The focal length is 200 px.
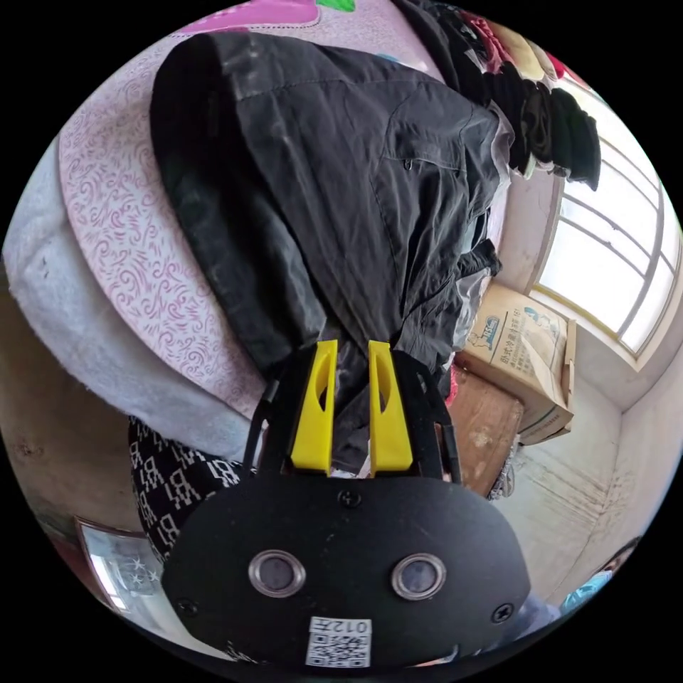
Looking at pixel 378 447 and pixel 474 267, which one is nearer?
pixel 378 447

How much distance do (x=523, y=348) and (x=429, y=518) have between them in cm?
156.1

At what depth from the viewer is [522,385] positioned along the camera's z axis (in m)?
0.938

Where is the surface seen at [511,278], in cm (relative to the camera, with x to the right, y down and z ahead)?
(167.1, -69.1, 149.9)

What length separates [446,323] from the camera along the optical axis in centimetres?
48.8

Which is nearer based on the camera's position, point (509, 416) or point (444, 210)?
point (444, 210)

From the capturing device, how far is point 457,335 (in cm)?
60.3

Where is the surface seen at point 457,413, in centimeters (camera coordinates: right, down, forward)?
(67.5, 38.5, 104.7)

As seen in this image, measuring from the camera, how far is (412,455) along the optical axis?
2.48 inches

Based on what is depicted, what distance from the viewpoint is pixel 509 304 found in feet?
4.348

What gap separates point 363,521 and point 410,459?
29 mm

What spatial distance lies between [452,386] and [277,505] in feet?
3.934

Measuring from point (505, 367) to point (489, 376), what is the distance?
0.121m

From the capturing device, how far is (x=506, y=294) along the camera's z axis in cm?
142.5

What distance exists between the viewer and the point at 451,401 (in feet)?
3.461

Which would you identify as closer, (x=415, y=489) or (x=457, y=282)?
(x=415, y=489)

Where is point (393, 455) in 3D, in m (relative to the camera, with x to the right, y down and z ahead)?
(0.018, 0.038, 0.064)

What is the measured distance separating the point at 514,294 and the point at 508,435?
1.291m

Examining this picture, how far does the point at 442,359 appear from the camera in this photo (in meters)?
0.521

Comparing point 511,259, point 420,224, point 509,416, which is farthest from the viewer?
point 511,259

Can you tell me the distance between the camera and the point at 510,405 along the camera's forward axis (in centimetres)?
97.1

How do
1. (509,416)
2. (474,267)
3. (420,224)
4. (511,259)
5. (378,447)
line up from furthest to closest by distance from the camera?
(511,259), (509,416), (474,267), (420,224), (378,447)

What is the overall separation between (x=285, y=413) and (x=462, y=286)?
54.5 centimetres
